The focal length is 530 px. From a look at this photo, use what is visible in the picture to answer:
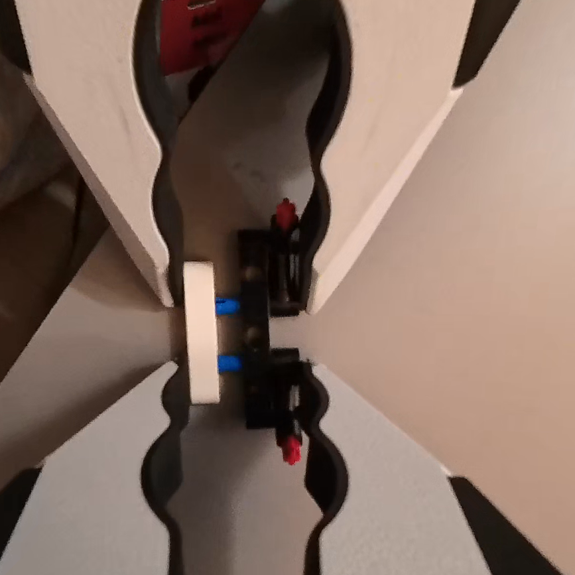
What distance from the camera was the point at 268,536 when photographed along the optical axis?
155mm

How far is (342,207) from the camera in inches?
4.61

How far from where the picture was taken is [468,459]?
159 millimetres

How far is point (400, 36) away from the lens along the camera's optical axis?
0.325 feet

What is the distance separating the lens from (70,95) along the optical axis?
4.07 inches

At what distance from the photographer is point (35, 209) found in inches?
8.54

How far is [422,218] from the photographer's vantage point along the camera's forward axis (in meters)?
0.157

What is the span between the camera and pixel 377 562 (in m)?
0.071

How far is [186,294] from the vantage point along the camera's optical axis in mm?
146

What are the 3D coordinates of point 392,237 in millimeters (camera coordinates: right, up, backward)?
(28, 11, -157)
